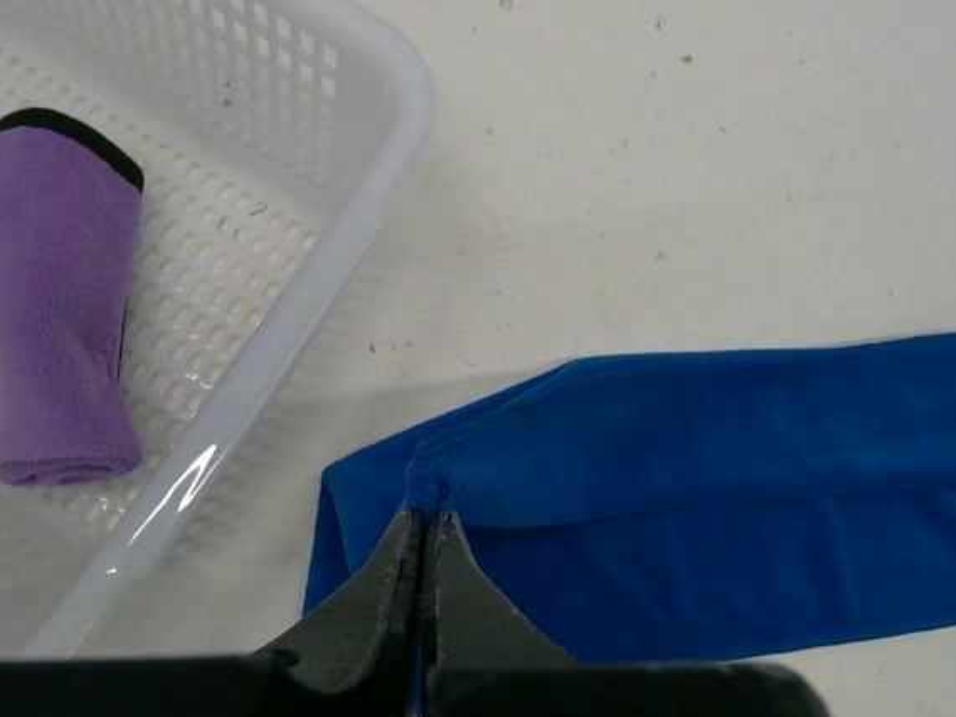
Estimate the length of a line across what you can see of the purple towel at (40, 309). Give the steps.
Actual size ≈ 14.9 cm
Edges: (40, 110), (40, 485)
Size in the image = 485 − 110 = 375 px
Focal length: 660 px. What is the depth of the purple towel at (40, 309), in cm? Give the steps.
Distance = focal length × actual size ÷ size in the image = 660 × 14.9 ÷ 375 = 26.2 cm
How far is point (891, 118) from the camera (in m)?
0.380
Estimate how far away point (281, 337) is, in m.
0.208
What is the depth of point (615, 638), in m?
0.295
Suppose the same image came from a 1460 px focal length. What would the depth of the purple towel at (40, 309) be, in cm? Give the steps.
Distance = focal length × actual size ÷ size in the image = 1460 × 14.9 ÷ 375 = 58.0 cm
